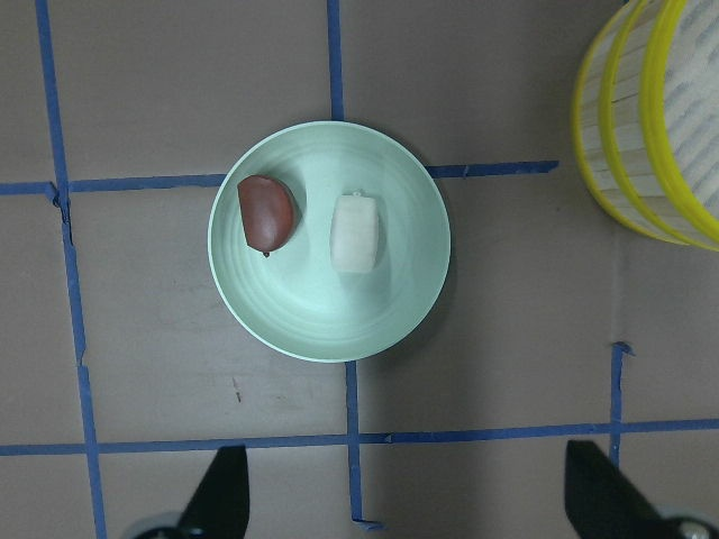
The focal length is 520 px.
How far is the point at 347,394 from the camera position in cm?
47.6

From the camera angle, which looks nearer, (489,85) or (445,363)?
(489,85)

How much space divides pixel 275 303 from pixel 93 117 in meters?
0.220

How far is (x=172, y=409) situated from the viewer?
477mm

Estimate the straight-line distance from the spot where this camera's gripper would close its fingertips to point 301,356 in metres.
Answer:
0.290

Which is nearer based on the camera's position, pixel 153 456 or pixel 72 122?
pixel 72 122

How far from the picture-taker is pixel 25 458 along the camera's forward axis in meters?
0.484

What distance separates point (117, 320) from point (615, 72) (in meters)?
0.444

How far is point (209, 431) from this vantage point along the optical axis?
1.576 ft

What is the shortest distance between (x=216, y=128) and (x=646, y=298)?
1.326 ft

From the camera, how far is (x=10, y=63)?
434 millimetres

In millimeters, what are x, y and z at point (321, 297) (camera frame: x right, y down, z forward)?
(-36, 22, 458)

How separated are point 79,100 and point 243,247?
0.185 m

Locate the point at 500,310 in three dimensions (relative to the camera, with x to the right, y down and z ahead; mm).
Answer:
(123, 35, 465)

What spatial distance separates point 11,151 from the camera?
0.444 meters

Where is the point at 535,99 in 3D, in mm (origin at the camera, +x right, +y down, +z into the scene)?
(145, -145, 438)

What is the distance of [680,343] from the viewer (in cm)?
46.9

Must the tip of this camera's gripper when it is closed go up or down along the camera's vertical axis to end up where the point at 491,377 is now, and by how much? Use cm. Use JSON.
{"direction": "down", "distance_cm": 3.9}

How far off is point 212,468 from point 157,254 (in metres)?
0.361

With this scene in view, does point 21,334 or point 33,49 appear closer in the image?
point 33,49

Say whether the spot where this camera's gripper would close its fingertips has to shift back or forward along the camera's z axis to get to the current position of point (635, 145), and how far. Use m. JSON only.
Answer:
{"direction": "forward", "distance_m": 0.180}

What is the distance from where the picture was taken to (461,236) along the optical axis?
0.455 m

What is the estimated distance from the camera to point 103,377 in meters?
0.473

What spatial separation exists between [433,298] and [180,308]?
0.223 metres

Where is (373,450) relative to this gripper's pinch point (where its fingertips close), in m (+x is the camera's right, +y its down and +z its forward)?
(-0.002, 0.109, 0.323)
